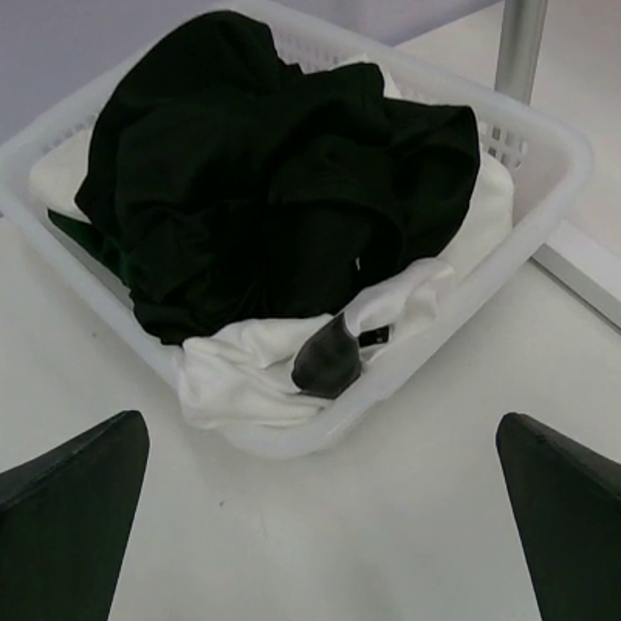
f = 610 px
Suppose two copies of the white basket at (552, 166) slid sideways at the same speed in opposite directions. Which way, left or right, is the one that exits the photo first going? right
If only the right half of the picture were kept, would the part of the white basket at (552, 166) be cropped out? no
